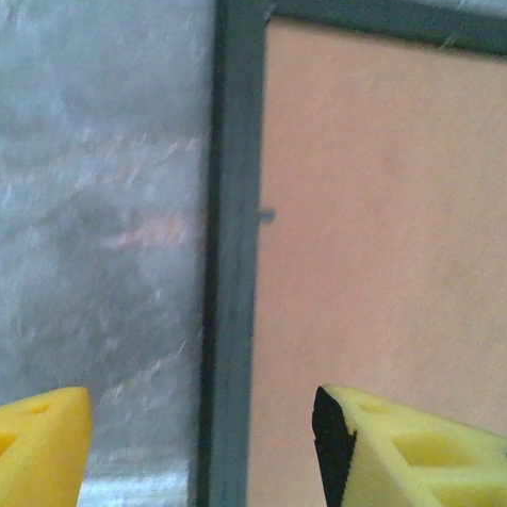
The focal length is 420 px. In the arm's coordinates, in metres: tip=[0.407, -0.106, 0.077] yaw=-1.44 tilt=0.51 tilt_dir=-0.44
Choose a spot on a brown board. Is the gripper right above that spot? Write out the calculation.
Brown board: at (399, 272)
Going straight down, the gripper lands at: (154, 342)
Offset right in the picture ≈ 0.104 m
Offset up in the picture ≈ 0.023 m
Picture right, in the arm's axes = (cos(yaw), sin(yaw)) = (cos(-1.44), sin(-1.44)) = (0.130, -0.991)
Picture up, in the arm's axes = (-sin(yaw), cos(yaw)) = (0.991, 0.130)
Move = offset right · picture right + offset up · picture up = 0.104 · (0.130, -0.991) + 0.023 · (0.991, 0.130) = (0.036, -0.100) m
Target = tip + move = (0.407, -0.106) + (0.036, -0.100) = (0.443, -0.206) m
Length of the move = √(0.036² + (-0.100)²) = 0.106 m
Lined up (within 0.02 m)? 0.106 ≥ 0.02, so no
